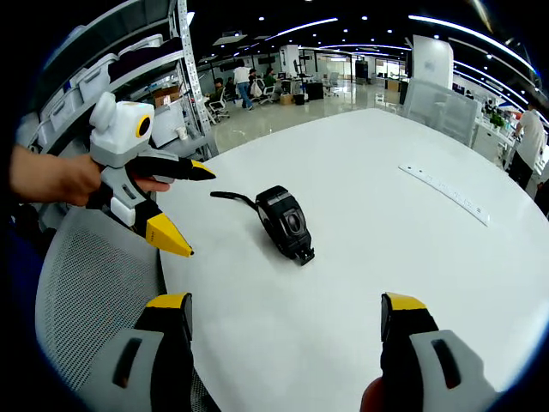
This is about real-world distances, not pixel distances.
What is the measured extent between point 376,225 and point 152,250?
43.4 centimetres

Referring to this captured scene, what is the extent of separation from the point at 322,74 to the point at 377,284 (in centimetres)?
614.7

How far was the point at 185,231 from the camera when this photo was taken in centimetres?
33.4

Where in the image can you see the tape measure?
(286, 221)

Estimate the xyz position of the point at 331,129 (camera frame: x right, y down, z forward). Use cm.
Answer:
(18.9, -30.6, 61.9)

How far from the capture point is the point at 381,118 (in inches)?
27.86

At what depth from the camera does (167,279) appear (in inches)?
10.03

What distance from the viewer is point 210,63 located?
13.969ft

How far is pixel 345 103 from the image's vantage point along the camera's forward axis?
3812 millimetres

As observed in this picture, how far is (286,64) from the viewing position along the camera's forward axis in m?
4.316

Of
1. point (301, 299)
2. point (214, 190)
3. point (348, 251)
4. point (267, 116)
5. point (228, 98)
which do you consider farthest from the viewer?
point (228, 98)

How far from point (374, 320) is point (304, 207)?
0.228m

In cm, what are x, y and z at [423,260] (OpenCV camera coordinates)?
(22.3, 7.8, 21.4)

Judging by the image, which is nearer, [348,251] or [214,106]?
[348,251]

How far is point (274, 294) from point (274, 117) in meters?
3.835

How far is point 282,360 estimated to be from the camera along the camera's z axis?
15.9 cm

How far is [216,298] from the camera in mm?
227

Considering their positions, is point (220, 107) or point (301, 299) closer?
point (301, 299)
